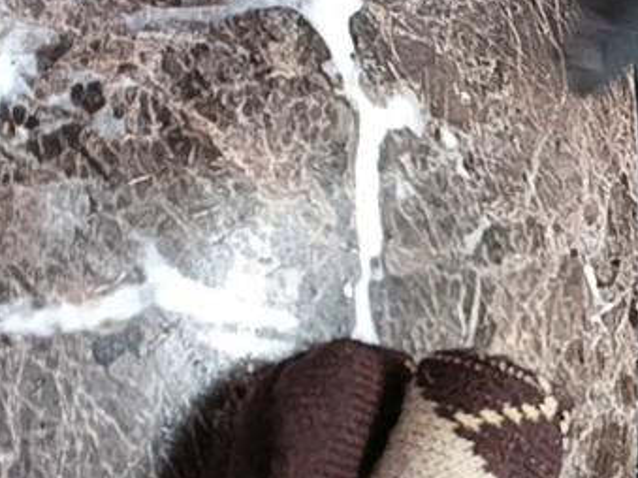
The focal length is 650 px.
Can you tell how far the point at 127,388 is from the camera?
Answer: 94 mm.
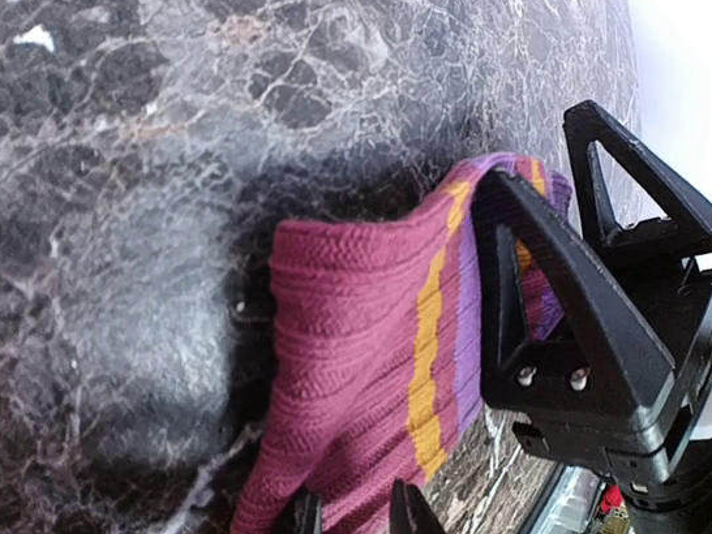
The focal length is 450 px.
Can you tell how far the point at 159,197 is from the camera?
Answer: 65 mm.
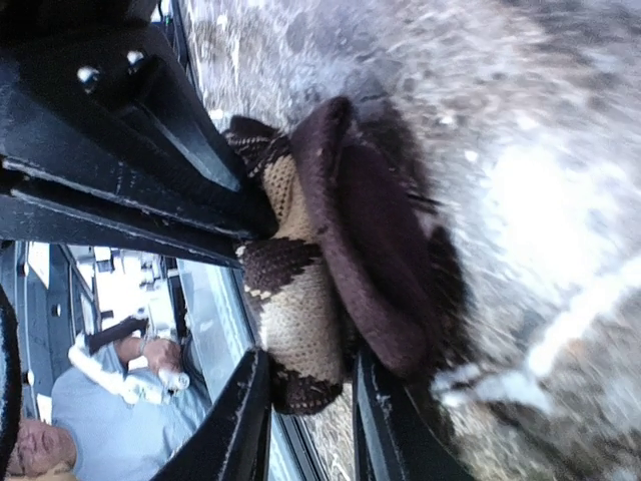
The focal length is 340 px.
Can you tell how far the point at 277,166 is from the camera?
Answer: 91 mm.
